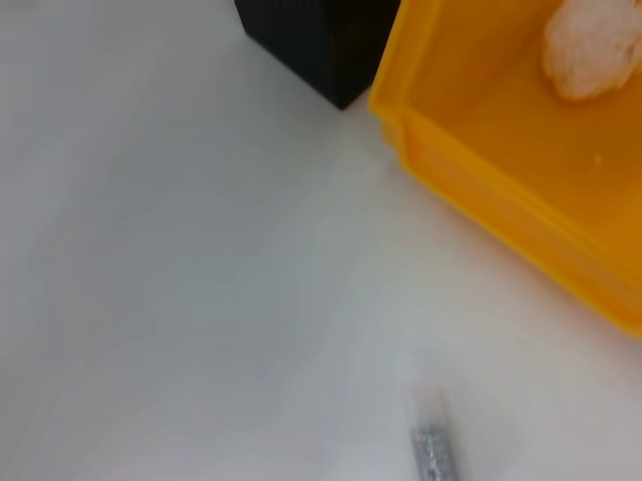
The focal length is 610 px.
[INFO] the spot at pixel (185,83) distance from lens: 30.5 cm.
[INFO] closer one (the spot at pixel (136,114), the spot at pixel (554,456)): The spot at pixel (554,456).
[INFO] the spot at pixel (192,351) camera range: 25.8 cm.
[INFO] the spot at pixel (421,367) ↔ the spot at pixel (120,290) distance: 13.6 cm.
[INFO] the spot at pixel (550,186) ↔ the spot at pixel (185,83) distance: 18.1 cm.
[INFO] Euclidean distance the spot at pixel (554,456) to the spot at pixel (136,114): 24.0 cm.
